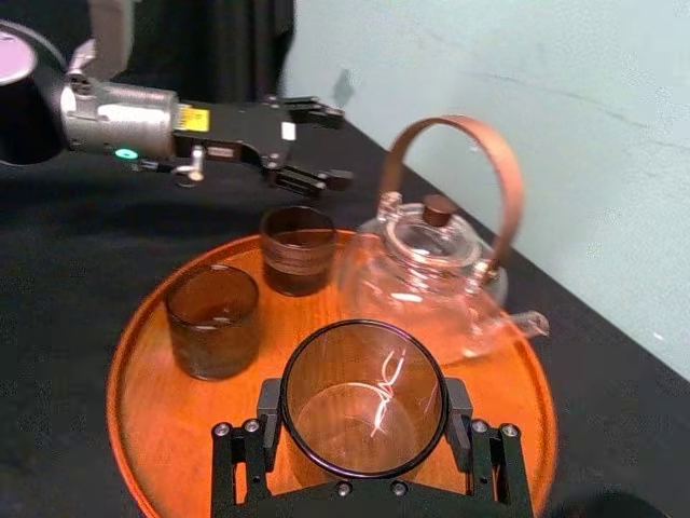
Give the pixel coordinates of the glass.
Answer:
[363,372]

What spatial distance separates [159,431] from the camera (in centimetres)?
28.3

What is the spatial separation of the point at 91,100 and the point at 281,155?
15.0 cm

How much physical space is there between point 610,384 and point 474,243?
7.05 inches

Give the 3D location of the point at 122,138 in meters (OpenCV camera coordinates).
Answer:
(-0.181, -0.102, 0.340)

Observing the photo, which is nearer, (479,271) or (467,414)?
(467,414)

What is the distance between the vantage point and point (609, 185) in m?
0.415

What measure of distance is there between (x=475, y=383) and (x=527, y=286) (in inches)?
6.64

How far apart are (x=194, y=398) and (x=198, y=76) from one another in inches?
34.10

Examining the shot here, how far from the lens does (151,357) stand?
1.082 feet

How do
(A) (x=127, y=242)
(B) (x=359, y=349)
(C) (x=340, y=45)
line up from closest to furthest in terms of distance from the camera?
(B) (x=359, y=349) → (A) (x=127, y=242) → (C) (x=340, y=45)

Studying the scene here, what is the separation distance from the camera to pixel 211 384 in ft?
1.038

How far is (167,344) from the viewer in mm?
341

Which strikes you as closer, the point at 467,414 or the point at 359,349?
the point at 467,414

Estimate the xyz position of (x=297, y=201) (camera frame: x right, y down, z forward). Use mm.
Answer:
(-66, -84, 558)

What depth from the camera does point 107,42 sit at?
0.285 meters

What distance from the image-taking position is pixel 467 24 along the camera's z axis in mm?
527

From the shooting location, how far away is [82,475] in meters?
0.259
